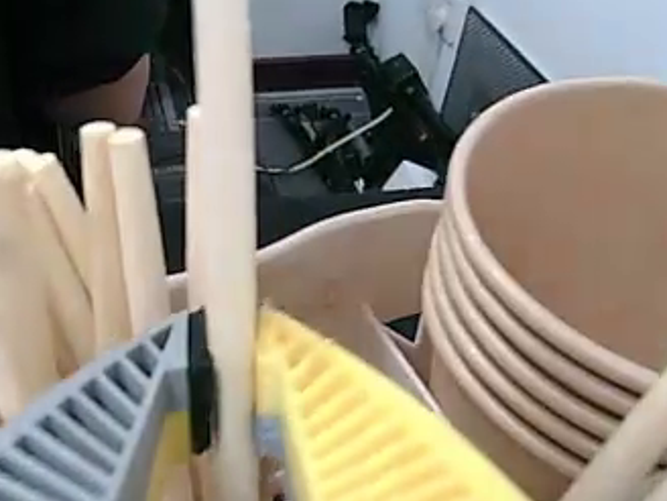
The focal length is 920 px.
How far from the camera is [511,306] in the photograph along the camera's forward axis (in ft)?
0.49

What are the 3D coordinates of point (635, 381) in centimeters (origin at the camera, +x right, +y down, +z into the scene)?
(4.4, 1.9, 14.3)

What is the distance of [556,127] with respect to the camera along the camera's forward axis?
0.20m

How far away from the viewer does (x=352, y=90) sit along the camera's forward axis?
2050mm

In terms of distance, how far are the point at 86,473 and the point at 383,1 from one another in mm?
1696

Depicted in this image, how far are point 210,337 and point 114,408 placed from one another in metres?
0.02

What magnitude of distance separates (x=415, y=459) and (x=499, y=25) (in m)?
1.34

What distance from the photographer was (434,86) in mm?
1598

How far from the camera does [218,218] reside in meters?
0.11

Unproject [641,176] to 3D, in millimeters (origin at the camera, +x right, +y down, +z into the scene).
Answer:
(65, -16, 204)

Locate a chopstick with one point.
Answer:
(214, 3)

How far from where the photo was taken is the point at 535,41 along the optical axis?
1293mm

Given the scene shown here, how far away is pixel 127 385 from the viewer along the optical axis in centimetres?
10.5

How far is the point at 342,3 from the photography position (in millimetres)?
1853
